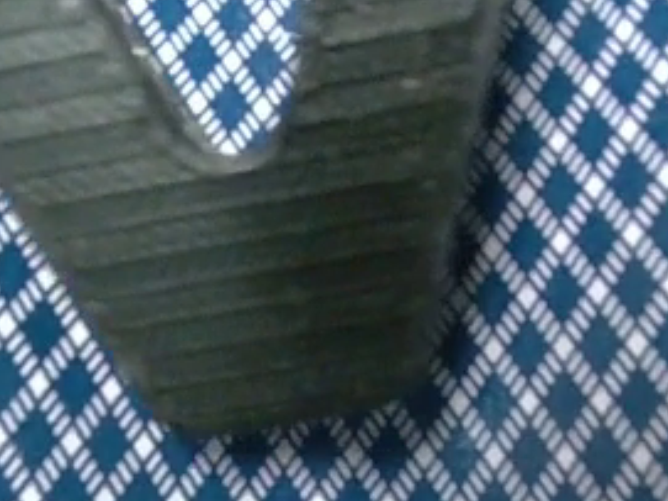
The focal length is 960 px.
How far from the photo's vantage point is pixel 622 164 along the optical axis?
5.9 centimetres

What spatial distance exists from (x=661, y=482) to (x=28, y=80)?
4.2 centimetres

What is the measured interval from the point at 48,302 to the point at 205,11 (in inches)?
0.97

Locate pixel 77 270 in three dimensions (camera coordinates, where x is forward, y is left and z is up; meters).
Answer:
(0.055, 0.015, -0.001)

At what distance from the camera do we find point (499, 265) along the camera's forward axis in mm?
60

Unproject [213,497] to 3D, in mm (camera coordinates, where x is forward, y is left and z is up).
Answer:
(56, 7, -15)

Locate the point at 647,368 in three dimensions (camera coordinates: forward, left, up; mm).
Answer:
(56, -18, -7)

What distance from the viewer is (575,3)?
61mm

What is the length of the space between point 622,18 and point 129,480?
0.135 ft

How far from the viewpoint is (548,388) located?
0.188 ft

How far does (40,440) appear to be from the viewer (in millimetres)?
54

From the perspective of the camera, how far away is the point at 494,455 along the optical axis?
0.187ft

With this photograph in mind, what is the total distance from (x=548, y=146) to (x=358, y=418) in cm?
2.1

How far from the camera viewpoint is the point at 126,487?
2.16 inches

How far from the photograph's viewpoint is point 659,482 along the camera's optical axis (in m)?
0.053

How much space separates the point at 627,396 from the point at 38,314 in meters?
0.035

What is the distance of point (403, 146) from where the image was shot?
54 millimetres
